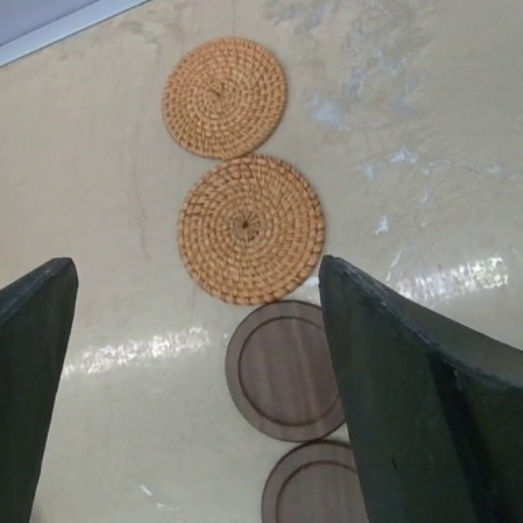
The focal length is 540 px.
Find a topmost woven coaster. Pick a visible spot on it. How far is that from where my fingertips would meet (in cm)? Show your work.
Where the fingertips would meet: pixel (195, 269), depth ≈ 14.9 cm
Topmost woven coaster: pixel (224, 101), depth ≈ 41.2 cm
Ahead = object depth - fingertip depth = 41.2 - 14.9 = 26.3 cm
Right of the fingertips ≈ 2.0 cm
Down from the fingertips ≈ -9.7 cm
Straight-line distance = √(ahead² + right² + down²) = √(26.3² + 2.0² + (-9.7)²) = 28.1 cm
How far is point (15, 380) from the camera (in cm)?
10.2
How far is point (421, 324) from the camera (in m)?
0.094
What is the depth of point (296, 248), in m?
0.368
